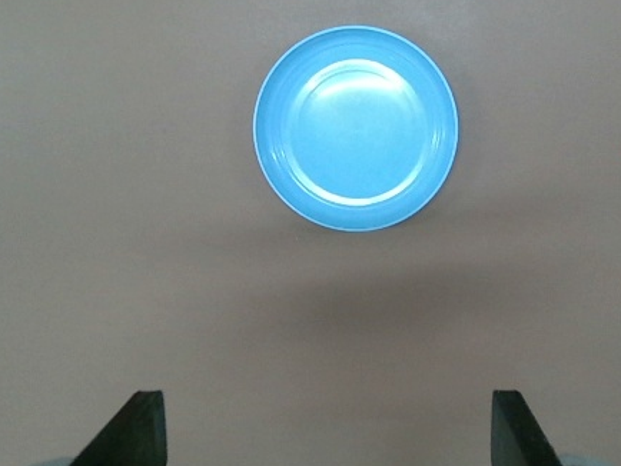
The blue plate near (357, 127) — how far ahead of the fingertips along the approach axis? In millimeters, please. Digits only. 396
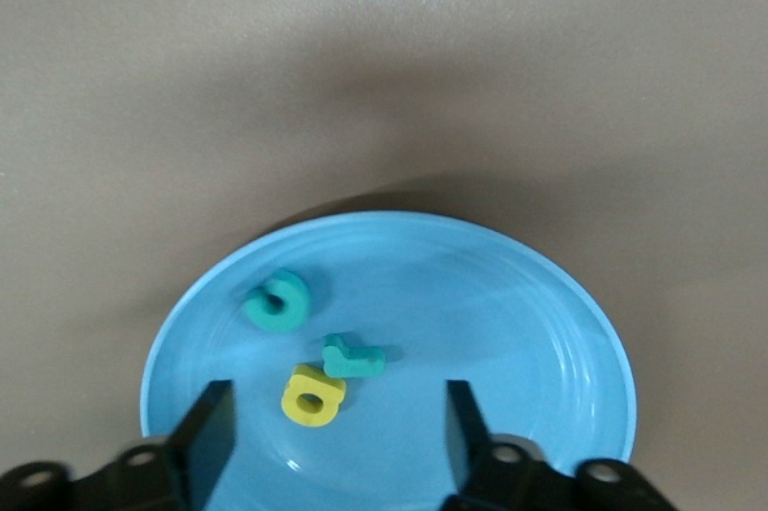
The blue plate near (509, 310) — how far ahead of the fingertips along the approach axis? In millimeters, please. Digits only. 37
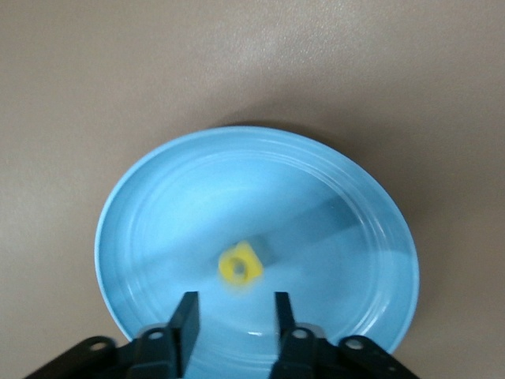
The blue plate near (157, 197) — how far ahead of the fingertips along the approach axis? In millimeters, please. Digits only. 30
